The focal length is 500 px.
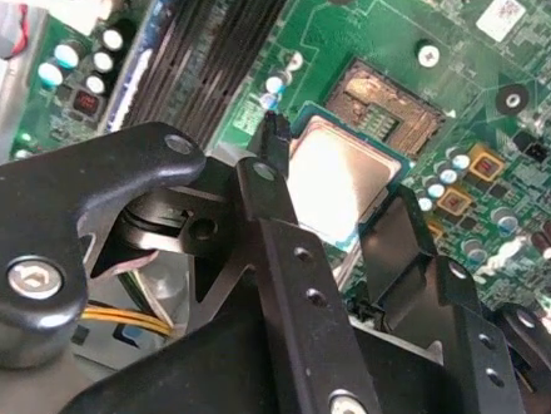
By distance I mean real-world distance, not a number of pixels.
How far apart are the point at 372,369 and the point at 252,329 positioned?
2.2cm

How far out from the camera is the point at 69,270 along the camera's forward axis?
7.0 centimetres

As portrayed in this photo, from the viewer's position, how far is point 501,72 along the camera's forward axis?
0.566ft

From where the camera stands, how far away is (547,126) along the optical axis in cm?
18.2

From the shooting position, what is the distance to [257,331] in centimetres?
7.9

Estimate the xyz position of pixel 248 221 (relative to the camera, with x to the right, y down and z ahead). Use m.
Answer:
(-0.005, 0.003, 0.096)

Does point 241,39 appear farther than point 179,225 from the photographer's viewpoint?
Yes

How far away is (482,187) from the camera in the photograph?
19.6 cm

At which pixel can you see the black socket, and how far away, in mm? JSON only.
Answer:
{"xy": [391, 104], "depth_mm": 180}

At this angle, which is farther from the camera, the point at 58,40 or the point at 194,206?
the point at 58,40

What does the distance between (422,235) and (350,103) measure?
0.066 m

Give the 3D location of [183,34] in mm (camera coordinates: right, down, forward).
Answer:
(-31, -58, 169)

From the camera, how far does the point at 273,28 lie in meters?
0.170

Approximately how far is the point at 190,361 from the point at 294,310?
17 mm

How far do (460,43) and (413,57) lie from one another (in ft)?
0.053

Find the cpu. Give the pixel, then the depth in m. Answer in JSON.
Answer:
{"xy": [334, 177], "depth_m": 0.151}

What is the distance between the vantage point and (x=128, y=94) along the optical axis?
0.531 feet

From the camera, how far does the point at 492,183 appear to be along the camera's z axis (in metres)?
0.196
